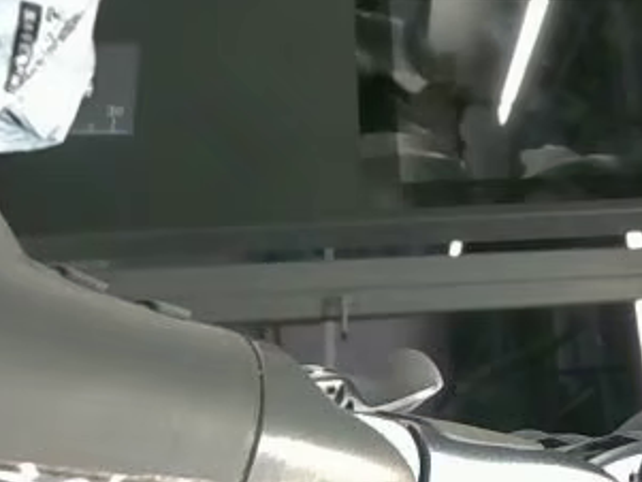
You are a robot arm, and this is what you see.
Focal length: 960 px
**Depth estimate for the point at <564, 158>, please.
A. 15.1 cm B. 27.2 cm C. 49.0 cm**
C

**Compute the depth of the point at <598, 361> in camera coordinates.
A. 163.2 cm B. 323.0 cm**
B

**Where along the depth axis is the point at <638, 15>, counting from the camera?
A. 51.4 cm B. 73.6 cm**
A

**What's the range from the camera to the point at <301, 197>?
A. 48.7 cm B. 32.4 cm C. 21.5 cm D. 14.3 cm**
A

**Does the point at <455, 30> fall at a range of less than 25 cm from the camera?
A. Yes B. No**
B

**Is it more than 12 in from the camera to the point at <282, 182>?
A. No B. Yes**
B

